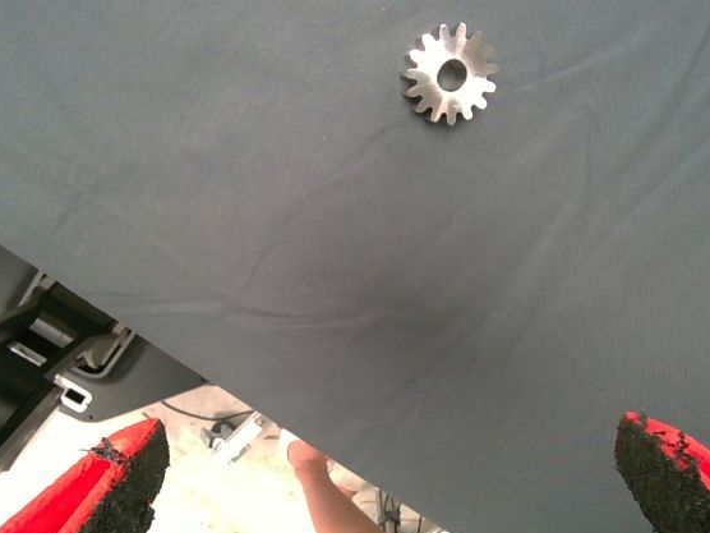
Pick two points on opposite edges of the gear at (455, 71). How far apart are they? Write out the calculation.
Physical size: about 4.5 cm
Opposite edges: (417, 97), (490, 48)
Apparent size = sqrt((490 - 417)^2 + (97 - 48)^2) = 88 px
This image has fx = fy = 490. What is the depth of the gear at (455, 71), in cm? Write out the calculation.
Distance from the camera = focal length * physical size / apparent size = 490 * 4.5 / 88 = 25.1 cm
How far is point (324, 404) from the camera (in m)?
0.373
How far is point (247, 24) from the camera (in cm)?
26.8
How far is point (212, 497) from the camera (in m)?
1.433
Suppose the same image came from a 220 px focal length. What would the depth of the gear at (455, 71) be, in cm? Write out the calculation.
Distance from the camera = focal length * physical size / apparent size = 220 * 4.5 / 88 = 11.2 cm
